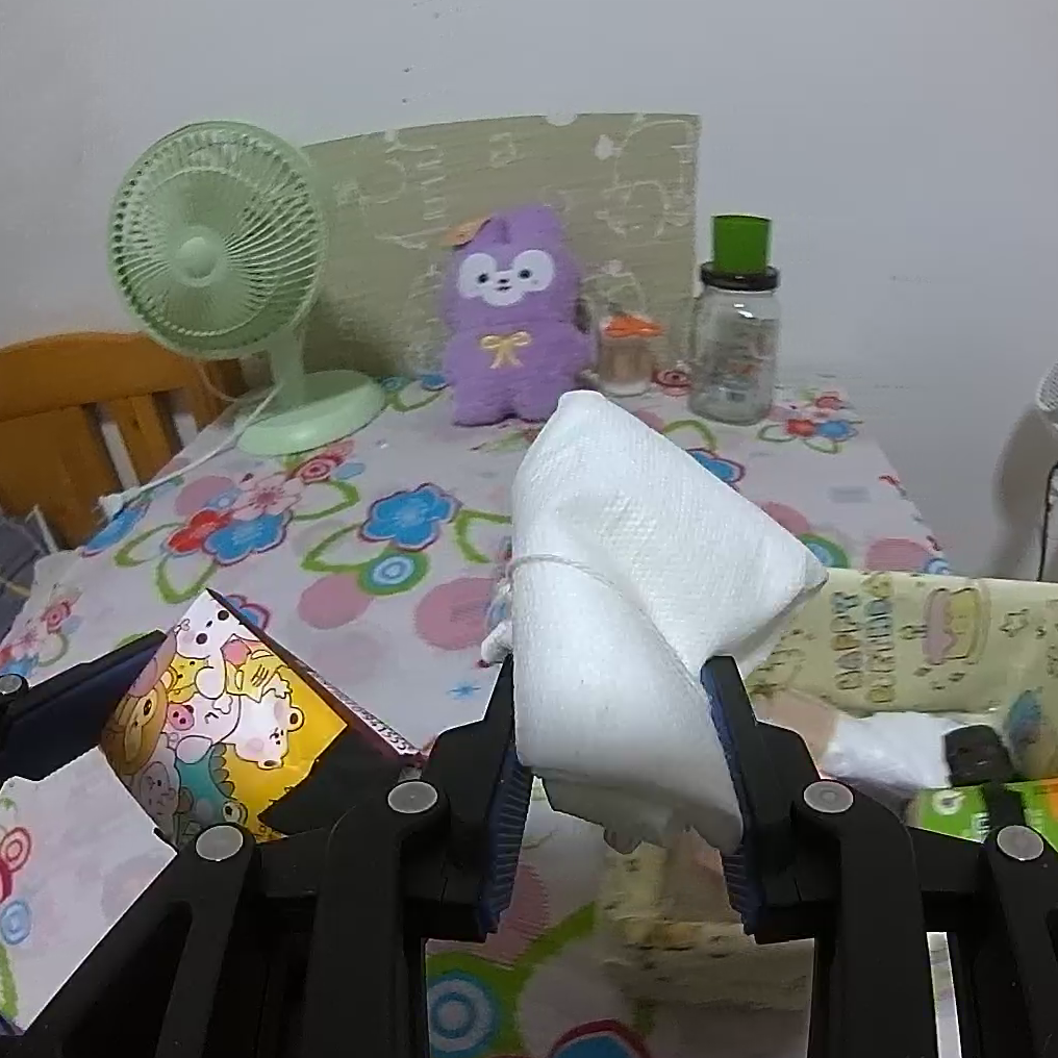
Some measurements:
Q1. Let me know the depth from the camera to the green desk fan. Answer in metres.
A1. 0.402 m.

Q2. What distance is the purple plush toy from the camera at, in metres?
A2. 0.567 m.

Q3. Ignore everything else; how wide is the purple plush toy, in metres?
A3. 0.126 m.

